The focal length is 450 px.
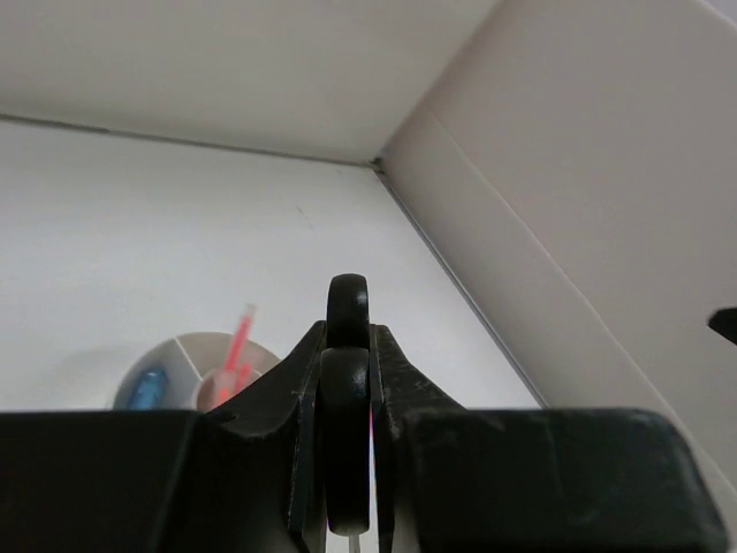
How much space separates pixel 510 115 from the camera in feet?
2.578

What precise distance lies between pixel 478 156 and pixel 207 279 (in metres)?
0.559

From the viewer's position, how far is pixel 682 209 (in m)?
0.646

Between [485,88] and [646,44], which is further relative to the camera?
[485,88]

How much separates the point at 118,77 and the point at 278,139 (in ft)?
0.859

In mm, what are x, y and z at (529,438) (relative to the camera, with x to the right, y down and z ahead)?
(12, 11, 33)

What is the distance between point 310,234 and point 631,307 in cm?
51.3

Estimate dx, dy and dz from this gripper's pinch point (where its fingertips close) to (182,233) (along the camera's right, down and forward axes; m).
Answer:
(-0.212, -0.073, 0.367)

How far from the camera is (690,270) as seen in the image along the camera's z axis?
0.650 meters

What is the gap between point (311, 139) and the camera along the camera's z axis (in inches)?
30.70

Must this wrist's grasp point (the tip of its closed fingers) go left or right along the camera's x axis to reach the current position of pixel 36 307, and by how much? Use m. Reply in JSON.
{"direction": "left", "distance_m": 0.274}

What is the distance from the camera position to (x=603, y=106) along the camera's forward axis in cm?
69.3

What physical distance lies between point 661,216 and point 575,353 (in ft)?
0.842

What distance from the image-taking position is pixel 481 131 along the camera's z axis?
0.824 metres

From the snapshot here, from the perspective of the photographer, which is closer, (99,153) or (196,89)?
(99,153)

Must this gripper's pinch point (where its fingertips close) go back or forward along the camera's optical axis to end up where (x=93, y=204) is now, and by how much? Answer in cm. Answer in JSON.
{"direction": "forward", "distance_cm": 31.9}

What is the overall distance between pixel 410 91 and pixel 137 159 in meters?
0.483

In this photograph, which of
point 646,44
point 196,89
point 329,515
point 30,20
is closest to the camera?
point 329,515

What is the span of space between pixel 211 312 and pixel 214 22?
33.8 centimetres

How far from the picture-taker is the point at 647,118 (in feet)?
2.157

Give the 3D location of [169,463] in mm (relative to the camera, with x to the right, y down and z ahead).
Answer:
(-16, 15, 36)

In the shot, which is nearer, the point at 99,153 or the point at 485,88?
the point at 99,153

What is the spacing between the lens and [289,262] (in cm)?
59.3

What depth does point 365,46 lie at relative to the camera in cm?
66.8

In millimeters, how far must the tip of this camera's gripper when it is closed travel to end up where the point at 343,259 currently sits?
523

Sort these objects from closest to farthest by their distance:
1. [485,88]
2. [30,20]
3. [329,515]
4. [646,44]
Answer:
1. [329,515]
2. [30,20]
3. [646,44]
4. [485,88]

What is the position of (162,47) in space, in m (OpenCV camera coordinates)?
(-0.240, -0.271, 0.513)
